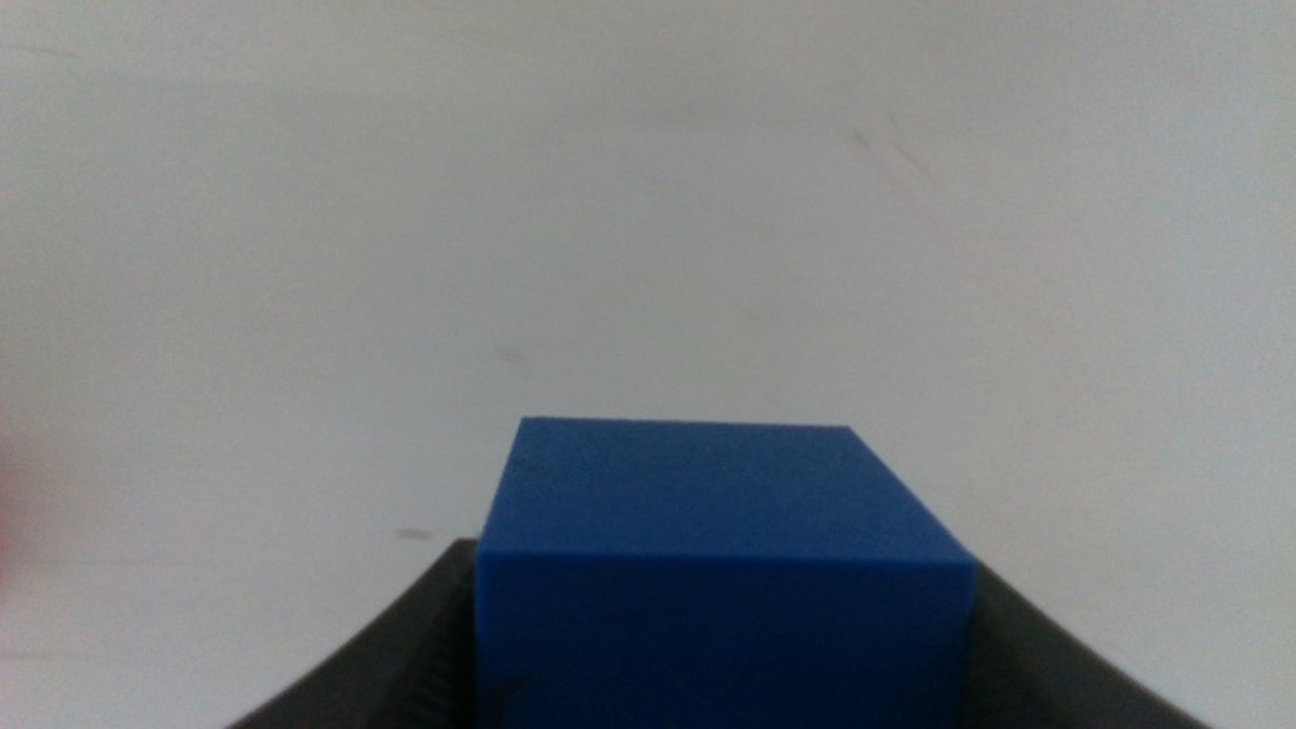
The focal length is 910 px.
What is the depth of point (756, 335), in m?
0.294
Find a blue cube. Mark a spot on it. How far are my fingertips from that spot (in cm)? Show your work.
Where the fingertips would meet: pixel (691, 616), depth: about 11.9 cm
Blue cube: pixel (725, 578), depth: about 10.3 cm
Ahead = object depth - fingertip depth = 10.3 - 11.9 = -1.6 cm
Right of the fingertips: about 0.3 cm
Down from the fingertips: about -0.9 cm
Total distance = sqrt(ahead^2 + right^2 + down^2) = sqrt((-1.6)^2 + 0.3^2 + (-0.9)^2) = 1.9 cm
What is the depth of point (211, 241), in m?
0.266
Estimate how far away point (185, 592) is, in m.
0.264
